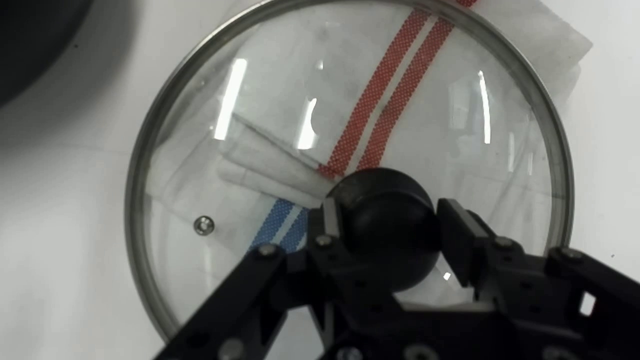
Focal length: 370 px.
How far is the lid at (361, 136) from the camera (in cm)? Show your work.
True span: about 22.8 cm
Endpoints: (127, 189), (547, 95)
Span in the image = sqrt((547 - 127)^2 + (189 - 95)^2) = 430 px
Distance from the camera = focal length * true span / span in the image = 370 * 22.8 / 430 = 19.6 cm
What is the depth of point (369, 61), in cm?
18.6
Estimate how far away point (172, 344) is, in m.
0.08
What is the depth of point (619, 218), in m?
0.26
